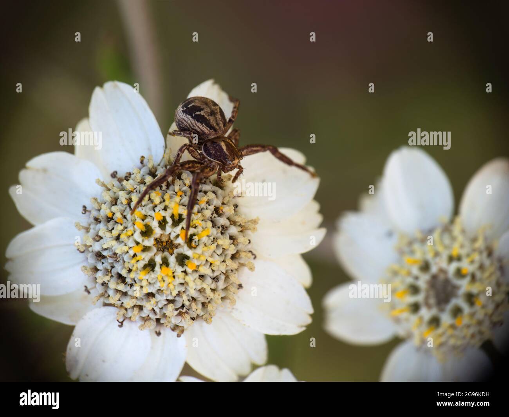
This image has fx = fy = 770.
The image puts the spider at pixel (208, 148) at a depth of 0.037 m.
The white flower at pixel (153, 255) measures 0.015 m across.
